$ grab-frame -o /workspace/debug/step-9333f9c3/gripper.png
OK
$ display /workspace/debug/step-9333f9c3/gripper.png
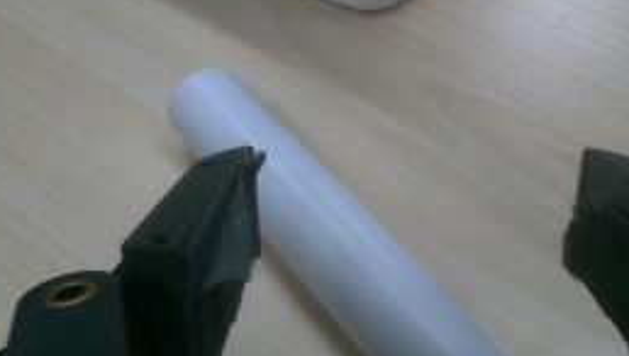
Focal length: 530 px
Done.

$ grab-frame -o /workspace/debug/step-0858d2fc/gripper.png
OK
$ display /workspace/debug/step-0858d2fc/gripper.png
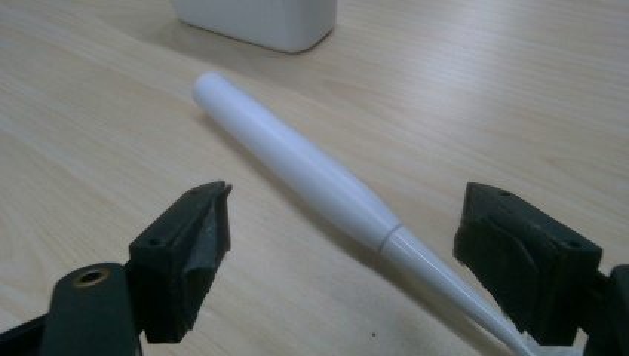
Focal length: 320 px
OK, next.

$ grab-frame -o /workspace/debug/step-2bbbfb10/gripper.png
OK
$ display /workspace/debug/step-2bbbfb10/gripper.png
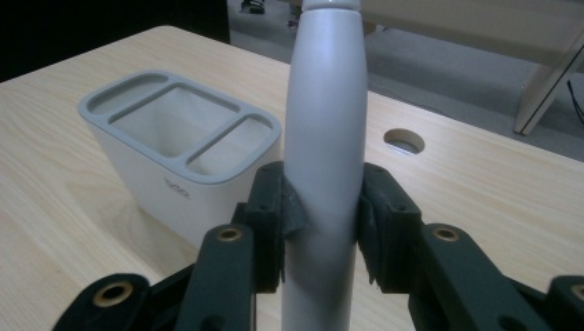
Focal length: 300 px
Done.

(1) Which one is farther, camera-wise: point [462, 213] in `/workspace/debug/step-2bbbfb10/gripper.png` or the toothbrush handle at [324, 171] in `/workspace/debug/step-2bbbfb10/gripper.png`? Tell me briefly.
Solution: Looks like point [462, 213] in `/workspace/debug/step-2bbbfb10/gripper.png`.
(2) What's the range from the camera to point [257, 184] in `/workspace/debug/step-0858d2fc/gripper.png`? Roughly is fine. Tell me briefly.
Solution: Approximately 18 centimetres.
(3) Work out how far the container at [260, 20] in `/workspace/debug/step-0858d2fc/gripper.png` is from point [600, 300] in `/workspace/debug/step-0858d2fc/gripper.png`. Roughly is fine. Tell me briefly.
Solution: About 24 centimetres, straight-line.
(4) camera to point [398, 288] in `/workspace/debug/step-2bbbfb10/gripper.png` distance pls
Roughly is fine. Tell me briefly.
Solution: 8 centimetres or so.
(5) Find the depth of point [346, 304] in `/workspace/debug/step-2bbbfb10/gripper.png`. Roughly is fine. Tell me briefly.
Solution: Roughly 10 centimetres from the viewpoint.
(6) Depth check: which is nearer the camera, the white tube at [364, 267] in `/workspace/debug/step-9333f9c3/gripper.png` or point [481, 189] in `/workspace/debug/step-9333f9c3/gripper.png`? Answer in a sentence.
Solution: The white tube at [364, 267] in `/workspace/debug/step-9333f9c3/gripper.png` is nearer the lens.
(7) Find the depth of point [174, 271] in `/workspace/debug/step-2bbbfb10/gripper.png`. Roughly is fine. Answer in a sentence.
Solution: It's roughly 25 centimetres from the lens.
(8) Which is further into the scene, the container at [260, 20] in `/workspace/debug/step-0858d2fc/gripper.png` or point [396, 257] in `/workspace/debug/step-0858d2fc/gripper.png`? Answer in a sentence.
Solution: My answer is the container at [260, 20] in `/workspace/debug/step-0858d2fc/gripper.png`.
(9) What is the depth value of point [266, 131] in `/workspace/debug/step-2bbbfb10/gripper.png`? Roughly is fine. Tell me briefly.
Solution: About 22 centimetres.
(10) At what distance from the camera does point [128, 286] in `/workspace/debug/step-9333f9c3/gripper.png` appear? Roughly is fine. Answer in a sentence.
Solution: Its depth is about 7 centimetres.
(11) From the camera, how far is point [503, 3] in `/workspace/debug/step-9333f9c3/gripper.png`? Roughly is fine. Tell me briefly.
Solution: 21 centimetres, roughly.
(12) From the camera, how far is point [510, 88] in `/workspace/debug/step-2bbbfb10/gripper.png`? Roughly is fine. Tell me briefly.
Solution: Roughly 175 centimetres from the viewpoint.
